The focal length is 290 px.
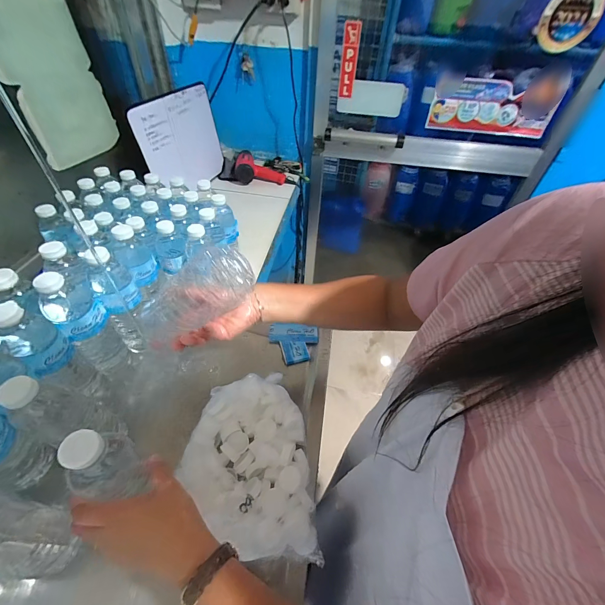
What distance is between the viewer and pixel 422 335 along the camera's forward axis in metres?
0.30

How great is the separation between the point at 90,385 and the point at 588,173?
164.6cm

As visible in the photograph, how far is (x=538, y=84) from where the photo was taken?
3.149ft

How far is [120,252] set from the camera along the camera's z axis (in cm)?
49.7

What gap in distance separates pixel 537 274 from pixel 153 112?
1008 millimetres

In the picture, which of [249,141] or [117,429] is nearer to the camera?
[117,429]

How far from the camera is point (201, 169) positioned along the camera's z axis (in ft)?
3.34

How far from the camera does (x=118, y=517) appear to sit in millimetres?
286

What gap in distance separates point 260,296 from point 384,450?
9.60 inches

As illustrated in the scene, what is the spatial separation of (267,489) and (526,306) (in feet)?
1.23

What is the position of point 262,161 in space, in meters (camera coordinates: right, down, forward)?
(-0.174, -0.606, 1.260)

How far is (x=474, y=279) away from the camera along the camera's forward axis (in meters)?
0.26

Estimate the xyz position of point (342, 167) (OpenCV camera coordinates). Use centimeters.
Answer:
(27.7, -93.6, 203.0)

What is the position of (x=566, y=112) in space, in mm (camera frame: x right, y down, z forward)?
(895, -643, 992)

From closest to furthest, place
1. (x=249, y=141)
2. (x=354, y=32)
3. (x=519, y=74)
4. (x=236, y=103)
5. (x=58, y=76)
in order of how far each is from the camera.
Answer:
(x=58, y=76) < (x=354, y=32) < (x=236, y=103) < (x=249, y=141) < (x=519, y=74)

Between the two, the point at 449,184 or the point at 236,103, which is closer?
the point at 236,103

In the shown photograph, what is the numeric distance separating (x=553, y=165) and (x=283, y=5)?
43.29 inches

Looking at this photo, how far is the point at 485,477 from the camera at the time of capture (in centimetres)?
18.0

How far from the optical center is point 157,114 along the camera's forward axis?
85.0cm

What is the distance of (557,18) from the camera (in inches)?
33.37

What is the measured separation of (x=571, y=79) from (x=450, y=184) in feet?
3.94

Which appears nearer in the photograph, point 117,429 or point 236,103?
point 117,429

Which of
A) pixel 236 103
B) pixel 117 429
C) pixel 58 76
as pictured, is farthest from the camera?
pixel 236 103
